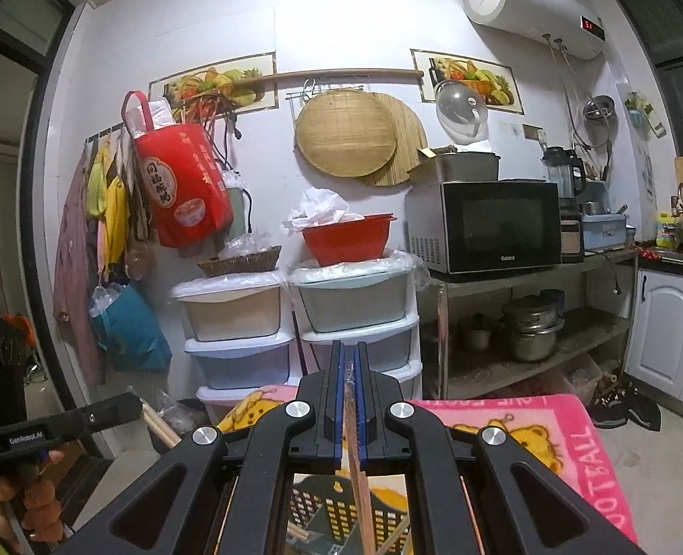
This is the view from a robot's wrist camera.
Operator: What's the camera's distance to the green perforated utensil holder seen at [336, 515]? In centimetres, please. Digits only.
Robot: 26.7
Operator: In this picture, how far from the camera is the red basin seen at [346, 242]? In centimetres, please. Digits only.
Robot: 79.8
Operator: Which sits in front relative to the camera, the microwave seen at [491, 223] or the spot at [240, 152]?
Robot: microwave seen at [491, 223]
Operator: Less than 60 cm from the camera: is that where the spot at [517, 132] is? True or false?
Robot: false
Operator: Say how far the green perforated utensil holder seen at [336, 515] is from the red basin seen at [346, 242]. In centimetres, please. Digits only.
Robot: 65.0
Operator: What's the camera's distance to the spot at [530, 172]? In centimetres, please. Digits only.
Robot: 115.3
